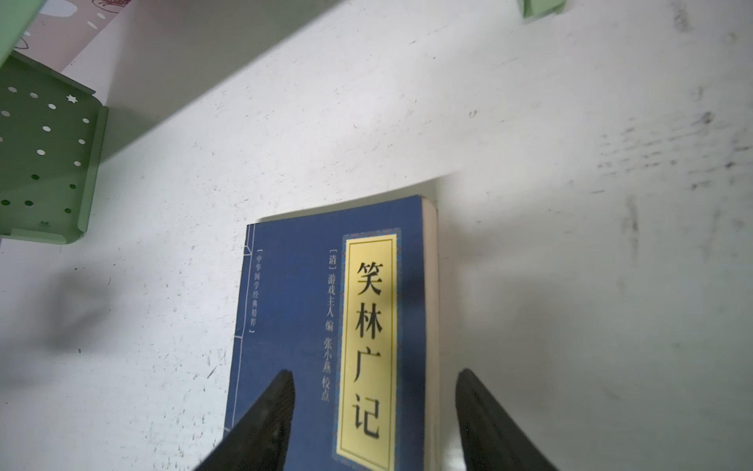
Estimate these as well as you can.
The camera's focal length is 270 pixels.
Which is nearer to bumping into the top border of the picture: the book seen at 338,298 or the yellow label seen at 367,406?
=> The book
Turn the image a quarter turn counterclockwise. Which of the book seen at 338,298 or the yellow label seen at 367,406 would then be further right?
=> The yellow label
